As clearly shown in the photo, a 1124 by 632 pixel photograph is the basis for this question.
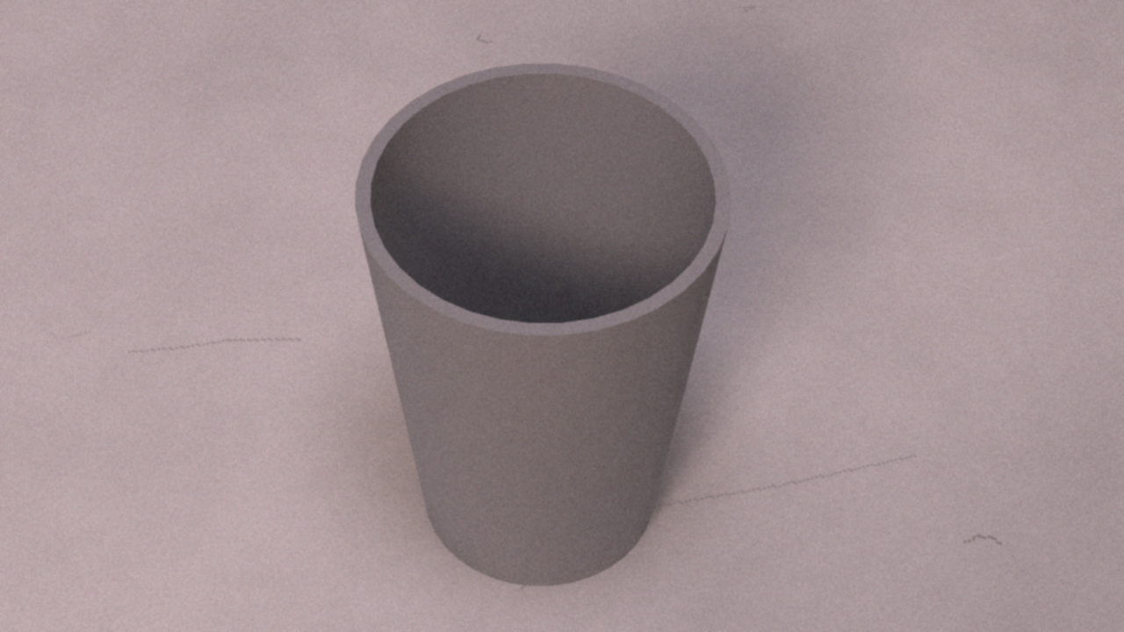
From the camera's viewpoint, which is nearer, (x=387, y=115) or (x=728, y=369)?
(x=728, y=369)

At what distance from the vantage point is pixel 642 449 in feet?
1.725

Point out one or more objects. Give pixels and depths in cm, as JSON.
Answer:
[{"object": "cup", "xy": [542, 244], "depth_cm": 55.4}]

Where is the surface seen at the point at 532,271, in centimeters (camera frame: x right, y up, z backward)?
(-0.6, 1.0, -55.9)

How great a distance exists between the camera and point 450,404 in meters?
0.506

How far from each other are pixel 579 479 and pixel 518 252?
59 mm

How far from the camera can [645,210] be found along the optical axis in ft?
1.758

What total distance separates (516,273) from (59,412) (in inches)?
4.43

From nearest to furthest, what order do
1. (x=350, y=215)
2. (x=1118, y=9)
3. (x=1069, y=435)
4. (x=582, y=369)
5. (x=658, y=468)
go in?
(x=582, y=369) → (x=658, y=468) → (x=1069, y=435) → (x=350, y=215) → (x=1118, y=9)

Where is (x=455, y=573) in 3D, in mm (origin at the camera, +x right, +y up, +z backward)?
(-23, -56, -559)

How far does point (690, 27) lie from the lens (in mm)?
674

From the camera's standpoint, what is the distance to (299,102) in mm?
654

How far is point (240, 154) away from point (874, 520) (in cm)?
18.6

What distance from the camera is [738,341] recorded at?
603 mm

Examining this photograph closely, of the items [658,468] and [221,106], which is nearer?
[658,468]

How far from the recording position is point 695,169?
51.4 centimetres

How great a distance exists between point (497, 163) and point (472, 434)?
6.1 cm

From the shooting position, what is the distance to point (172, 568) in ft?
1.832
